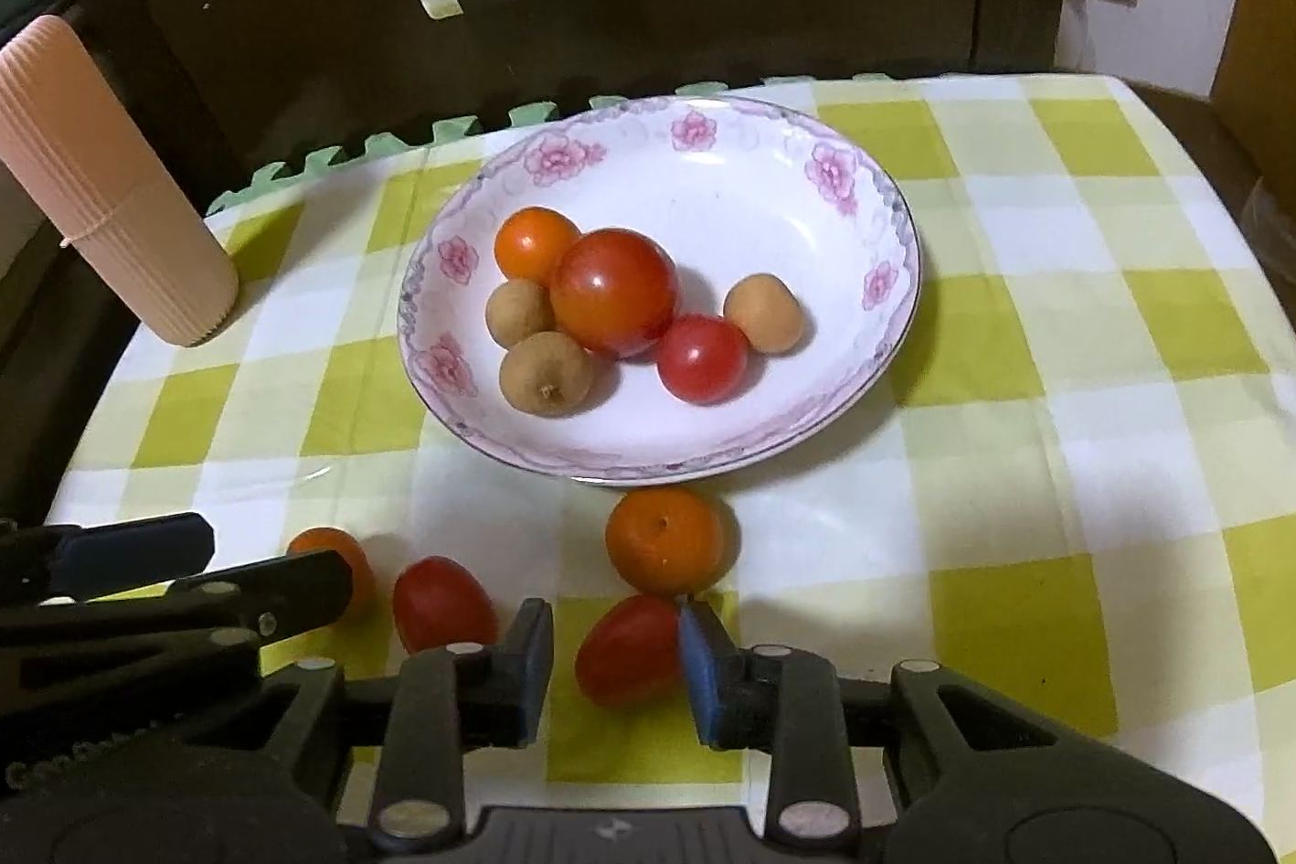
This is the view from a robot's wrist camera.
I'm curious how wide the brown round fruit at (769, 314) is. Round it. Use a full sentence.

The estimated width of the brown round fruit at (769, 314) is 3 centimetres.

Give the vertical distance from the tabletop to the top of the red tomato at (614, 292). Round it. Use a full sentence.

Measured up from the tabletop, the highest point of the red tomato at (614, 292) is at 4 centimetres.

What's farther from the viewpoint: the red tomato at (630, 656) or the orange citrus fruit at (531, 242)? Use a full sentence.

Out of the red tomato at (630, 656) and the orange citrus fruit at (531, 242), the one further from the camera is the orange citrus fruit.

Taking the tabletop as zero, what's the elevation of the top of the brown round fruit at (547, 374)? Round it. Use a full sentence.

The top of the brown round fruit at (547, 374) is 3 centimetres above the tabletop.

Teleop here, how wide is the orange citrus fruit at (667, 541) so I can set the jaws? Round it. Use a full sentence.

Edge to edge, the orange citrus fruit at (667, 541) spans 3 centimetres.

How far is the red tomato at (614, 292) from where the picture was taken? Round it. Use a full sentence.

The red tomato at (614, 292) lies at roughly 21 centimetres from the camera.

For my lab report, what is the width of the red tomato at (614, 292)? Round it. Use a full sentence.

In reality, the red tomato at (614, 292) is 4 centimetres wide.

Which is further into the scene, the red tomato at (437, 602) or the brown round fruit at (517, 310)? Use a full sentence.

Between the red tomato at (437, 602) and the brown round fruit at (517, 310), the object deeper in the scene is the brown round fruit.

